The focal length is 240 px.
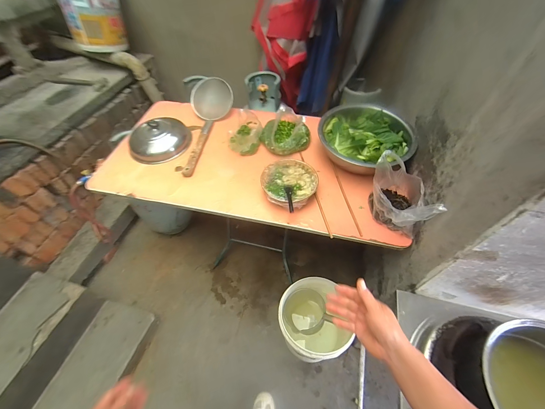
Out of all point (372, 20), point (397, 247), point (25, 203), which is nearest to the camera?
point (397, 247)

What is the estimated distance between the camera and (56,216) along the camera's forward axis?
1259 millimetres

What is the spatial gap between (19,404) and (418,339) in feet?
4.879

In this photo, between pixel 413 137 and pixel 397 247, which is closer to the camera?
pixel 397 247

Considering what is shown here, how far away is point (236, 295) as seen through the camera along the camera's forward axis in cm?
136.7

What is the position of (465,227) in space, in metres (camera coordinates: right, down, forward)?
(0.422, 0.050, 0.530)

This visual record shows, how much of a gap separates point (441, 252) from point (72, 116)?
5.480ft

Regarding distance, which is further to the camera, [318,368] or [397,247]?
[318,368]

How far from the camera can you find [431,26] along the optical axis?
884mm

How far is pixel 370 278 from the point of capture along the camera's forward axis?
1.167m

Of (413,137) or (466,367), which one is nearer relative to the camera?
(466,367)

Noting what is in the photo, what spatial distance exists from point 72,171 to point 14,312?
69.4 centimetres

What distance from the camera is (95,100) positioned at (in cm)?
131.5

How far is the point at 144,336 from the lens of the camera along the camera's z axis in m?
1.190

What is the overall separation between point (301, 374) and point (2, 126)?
6.074 feet

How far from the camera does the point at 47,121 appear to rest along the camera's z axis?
1206 mm

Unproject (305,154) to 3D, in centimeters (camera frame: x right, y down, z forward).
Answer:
(13.4, -19.9, 97.6)

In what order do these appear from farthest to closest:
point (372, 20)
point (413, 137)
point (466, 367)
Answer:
point (372, 20)
point (413, 137)
point (466, 367)

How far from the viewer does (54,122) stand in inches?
47.63

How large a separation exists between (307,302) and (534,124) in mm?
884

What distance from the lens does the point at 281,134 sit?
1.021m

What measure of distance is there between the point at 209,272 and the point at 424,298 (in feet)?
3.687

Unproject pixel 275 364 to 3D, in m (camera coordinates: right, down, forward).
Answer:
(0.017, 0.793, 1.199)
